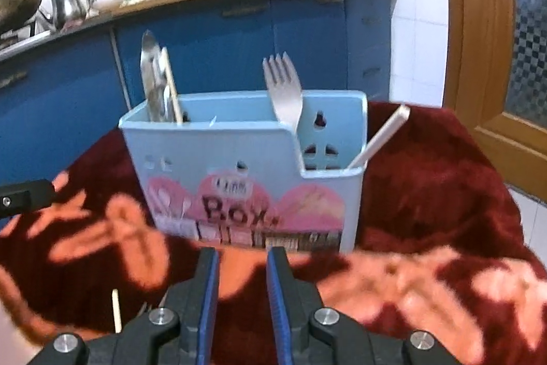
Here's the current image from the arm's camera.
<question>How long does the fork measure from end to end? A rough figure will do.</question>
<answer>59 millimeters</answer>
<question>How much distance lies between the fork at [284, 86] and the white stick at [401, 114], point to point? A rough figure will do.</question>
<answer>104 millimeters</answer>
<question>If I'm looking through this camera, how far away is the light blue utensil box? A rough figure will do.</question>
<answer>230 millimeters</answer>
